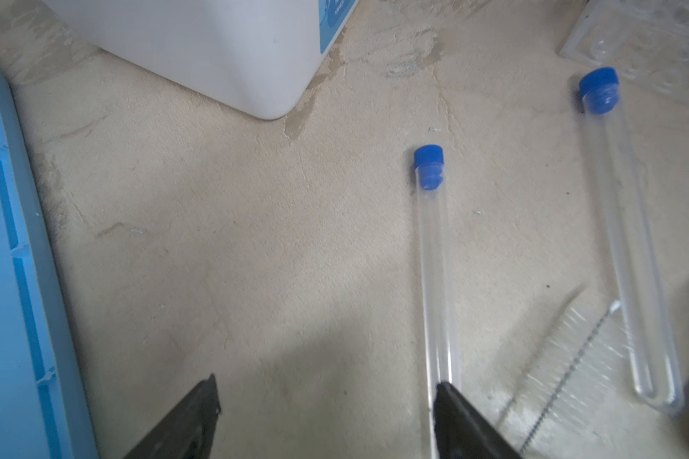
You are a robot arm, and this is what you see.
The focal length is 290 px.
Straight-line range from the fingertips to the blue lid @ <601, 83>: 21.0 cm.
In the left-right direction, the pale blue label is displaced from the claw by 0.8 cm right.
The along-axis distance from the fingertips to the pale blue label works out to 14.2 cm.
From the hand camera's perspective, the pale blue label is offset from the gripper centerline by 12.1 cm up.
